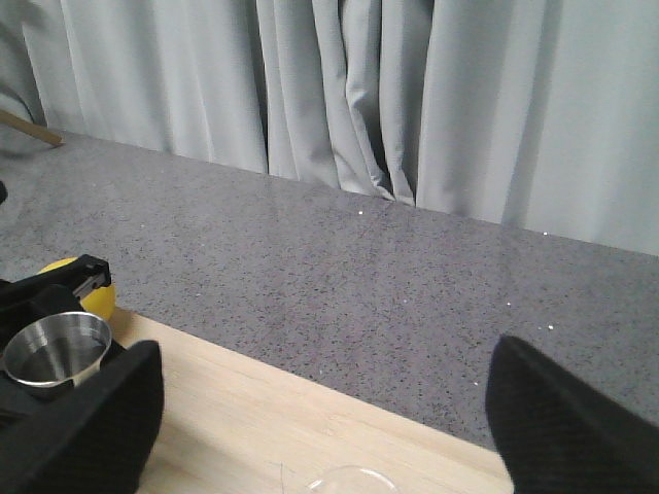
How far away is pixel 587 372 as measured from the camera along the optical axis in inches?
15.68

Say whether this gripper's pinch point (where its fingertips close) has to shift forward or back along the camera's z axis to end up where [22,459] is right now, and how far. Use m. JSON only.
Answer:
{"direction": "back", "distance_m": 0.049}

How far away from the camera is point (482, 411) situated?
36.9 centimetres

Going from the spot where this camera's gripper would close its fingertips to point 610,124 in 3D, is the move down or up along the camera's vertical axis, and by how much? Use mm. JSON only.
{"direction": "up", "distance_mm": 144}

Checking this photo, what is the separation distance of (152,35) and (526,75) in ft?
1.767

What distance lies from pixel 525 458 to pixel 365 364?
0.316 metres

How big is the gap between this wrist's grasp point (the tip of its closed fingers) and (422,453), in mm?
235

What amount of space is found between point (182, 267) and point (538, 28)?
444 mm

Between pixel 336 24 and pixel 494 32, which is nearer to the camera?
pixel 494 32

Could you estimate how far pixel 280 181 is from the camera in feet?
2.376

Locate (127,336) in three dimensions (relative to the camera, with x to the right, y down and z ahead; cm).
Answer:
(-17.1, 8.3, 42.2)

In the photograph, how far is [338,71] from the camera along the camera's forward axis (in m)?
0.593

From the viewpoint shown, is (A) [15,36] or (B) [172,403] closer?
(B) [172,403]

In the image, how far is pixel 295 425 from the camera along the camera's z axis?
1.117 feet

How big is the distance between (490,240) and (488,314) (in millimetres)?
134

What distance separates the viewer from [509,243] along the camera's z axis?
0.564 meters

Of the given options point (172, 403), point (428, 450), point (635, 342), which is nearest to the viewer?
point (428, 450)

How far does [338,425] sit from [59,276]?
198mm

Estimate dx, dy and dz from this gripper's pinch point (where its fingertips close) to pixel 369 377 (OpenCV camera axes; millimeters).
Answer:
(28, 80, 282)

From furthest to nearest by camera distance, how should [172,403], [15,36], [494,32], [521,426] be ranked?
[15,36]
[494,32]
[172,403]
[521,426]

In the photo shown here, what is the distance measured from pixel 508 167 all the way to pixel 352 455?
398 mm

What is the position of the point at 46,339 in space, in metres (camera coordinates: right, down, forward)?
(-0.144, 0.052, 0.257)

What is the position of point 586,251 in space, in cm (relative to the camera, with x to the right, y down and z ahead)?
(27.2, 1.7, 54.6)

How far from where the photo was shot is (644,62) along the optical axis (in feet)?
1.528

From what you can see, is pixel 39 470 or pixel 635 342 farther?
pixel 635 342

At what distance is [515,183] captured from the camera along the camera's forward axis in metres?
0.600

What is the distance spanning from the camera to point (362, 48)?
564 millimetres
